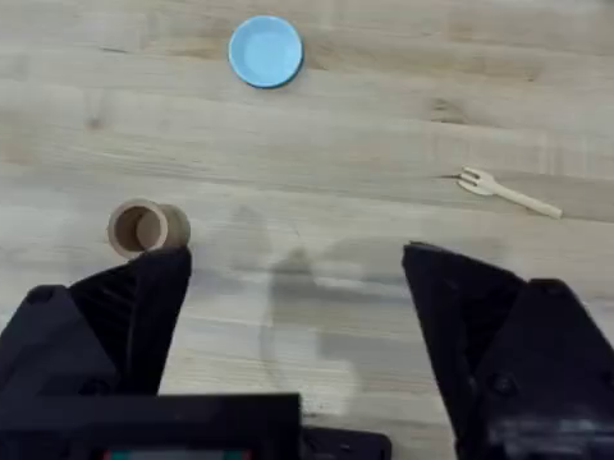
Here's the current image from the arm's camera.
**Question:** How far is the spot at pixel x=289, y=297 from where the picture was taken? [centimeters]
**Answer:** Roughly 49.6 cm.

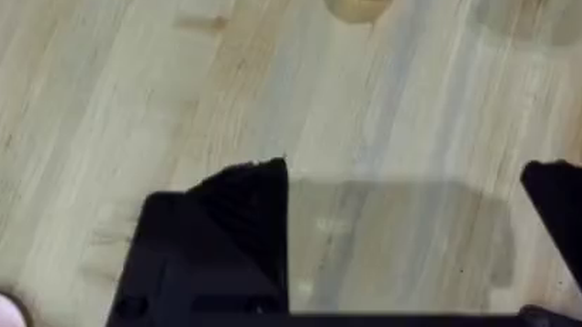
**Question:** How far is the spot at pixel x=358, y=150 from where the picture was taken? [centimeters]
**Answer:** Roughly 41.6 cm.

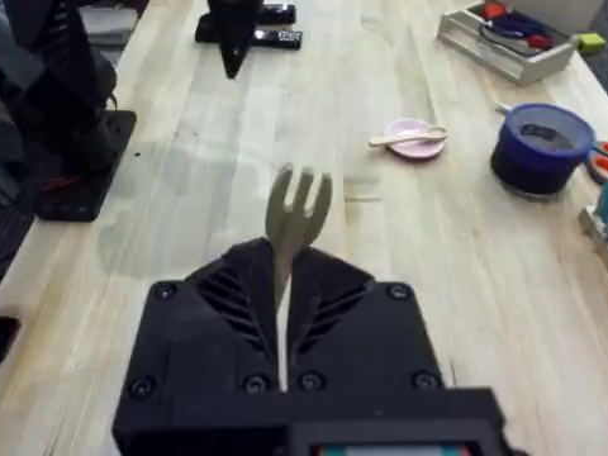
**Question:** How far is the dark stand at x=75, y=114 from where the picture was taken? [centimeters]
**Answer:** Roughly 48.7 cm.

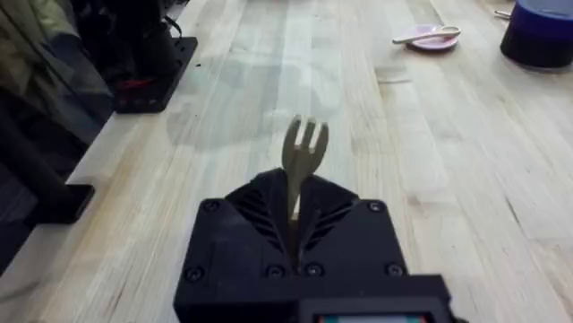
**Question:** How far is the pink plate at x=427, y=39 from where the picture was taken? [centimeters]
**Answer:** Roughly 50.3 cm.

